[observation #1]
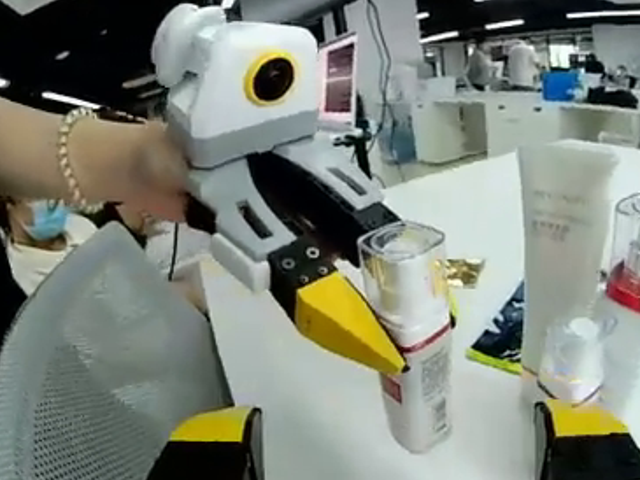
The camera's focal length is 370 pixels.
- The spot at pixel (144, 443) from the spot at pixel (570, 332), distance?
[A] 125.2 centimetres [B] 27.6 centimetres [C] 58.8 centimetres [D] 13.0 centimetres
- B
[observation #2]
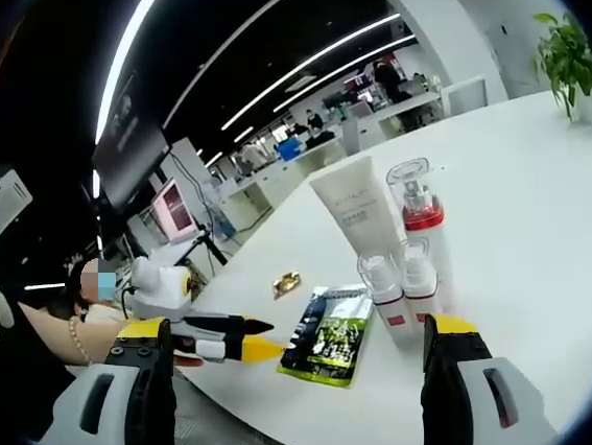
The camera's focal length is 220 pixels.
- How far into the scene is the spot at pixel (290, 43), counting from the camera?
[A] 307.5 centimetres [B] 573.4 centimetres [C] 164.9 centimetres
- A
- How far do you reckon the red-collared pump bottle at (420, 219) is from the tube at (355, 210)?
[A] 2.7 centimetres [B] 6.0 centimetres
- B
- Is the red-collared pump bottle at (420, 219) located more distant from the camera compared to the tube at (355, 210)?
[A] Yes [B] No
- B
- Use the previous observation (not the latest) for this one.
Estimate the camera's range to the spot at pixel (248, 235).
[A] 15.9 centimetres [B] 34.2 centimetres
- A
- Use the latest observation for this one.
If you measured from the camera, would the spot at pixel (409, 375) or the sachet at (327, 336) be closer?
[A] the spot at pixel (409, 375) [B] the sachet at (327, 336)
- A
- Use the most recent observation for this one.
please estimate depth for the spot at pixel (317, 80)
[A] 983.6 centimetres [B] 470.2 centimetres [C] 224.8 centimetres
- B
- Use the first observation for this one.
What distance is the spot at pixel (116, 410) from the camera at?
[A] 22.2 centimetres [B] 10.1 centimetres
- A
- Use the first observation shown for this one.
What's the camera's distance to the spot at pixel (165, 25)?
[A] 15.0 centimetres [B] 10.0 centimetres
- A
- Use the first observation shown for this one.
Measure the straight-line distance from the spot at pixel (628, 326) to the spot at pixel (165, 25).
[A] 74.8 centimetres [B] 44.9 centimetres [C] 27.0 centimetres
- C
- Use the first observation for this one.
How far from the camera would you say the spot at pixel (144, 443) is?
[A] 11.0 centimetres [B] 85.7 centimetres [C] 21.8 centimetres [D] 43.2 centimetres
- C
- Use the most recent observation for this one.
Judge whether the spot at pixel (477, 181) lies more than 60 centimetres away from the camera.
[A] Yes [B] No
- B
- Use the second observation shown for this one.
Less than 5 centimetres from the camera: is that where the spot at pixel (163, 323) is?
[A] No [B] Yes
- A
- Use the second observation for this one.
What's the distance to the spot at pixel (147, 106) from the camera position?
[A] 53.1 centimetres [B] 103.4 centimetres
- A
